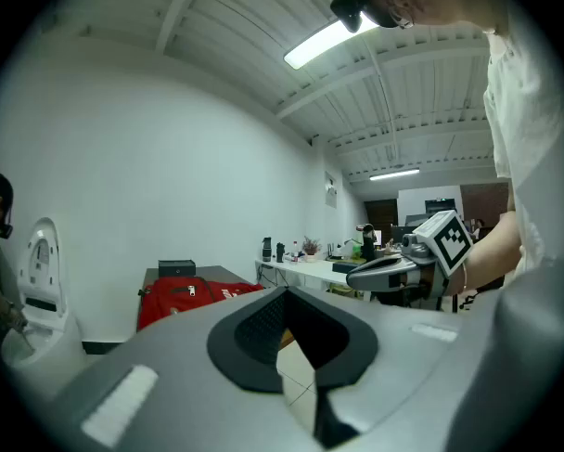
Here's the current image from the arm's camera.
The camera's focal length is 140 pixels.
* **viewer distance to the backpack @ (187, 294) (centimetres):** 35.6
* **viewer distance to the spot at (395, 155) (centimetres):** 232.8
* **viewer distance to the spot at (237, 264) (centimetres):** 131.1
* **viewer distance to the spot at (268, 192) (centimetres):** 161.4
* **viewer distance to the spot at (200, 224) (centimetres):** 105.9
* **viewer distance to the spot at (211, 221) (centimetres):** 112.5
